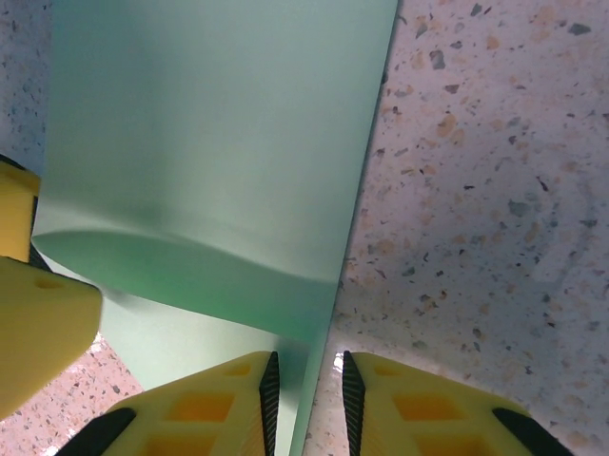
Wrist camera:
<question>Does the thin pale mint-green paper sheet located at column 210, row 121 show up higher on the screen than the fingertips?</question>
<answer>Yes.</answer>
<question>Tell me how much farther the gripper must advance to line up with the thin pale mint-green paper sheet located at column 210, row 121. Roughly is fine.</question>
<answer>0.05 m ahead.</answer>
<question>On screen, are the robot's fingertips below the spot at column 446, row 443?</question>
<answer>No.</answer>
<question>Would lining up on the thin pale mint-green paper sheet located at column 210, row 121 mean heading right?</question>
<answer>No</answer>
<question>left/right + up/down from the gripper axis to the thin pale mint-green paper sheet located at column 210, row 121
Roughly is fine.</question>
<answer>It's 0.03 m left and 0.05 m up in the gripper's frame.</answer>
